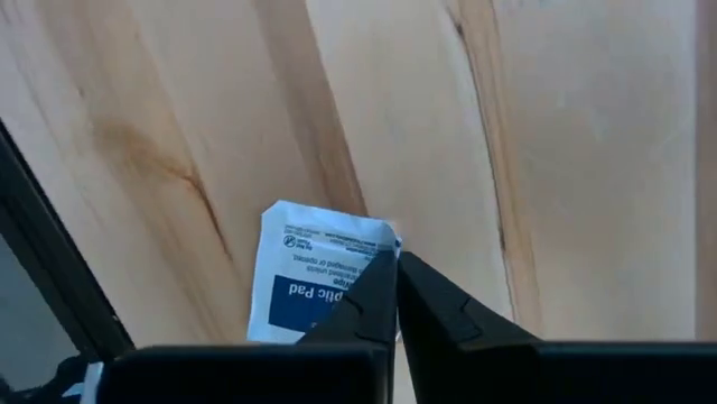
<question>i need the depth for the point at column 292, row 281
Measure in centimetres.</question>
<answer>11.6 centimetres</answer>
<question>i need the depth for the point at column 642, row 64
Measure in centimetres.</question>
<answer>9.5 centimetres</answer>
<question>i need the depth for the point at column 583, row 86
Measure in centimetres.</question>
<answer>9.8 centimetres</answer>
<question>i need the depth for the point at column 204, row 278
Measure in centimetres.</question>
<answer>12.2 centimetres</answer>
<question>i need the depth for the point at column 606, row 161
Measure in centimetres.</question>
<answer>10.4 centimetres</answer>
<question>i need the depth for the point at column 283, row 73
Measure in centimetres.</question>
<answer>10.0 centimetres</answer>
